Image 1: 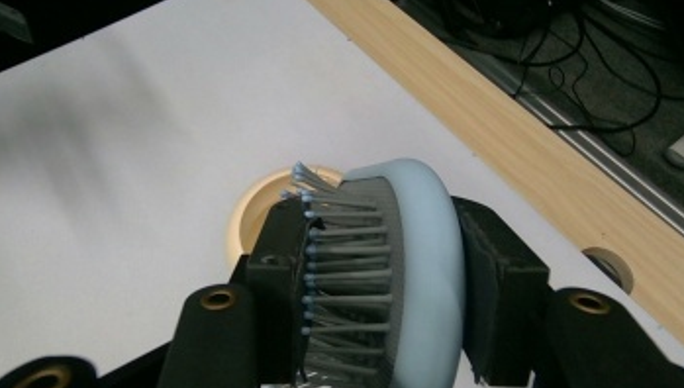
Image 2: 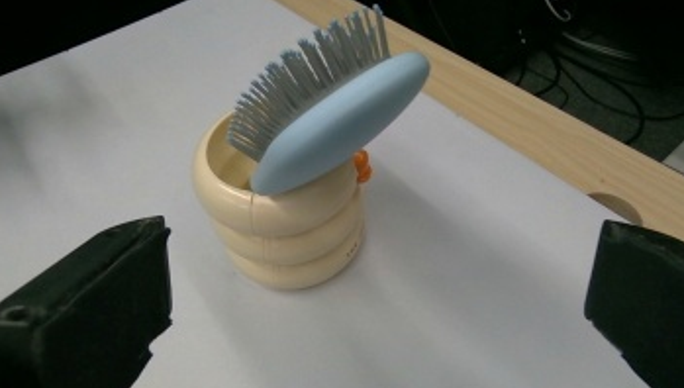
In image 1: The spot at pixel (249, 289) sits 7.2 centimeters from the camera.
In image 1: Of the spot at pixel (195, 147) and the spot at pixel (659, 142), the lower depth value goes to the spot at pixel (195, 147).
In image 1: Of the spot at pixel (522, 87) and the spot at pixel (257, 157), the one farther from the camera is the spot at pixel (522, 87).
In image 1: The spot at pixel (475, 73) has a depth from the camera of 48.9 centimeters.
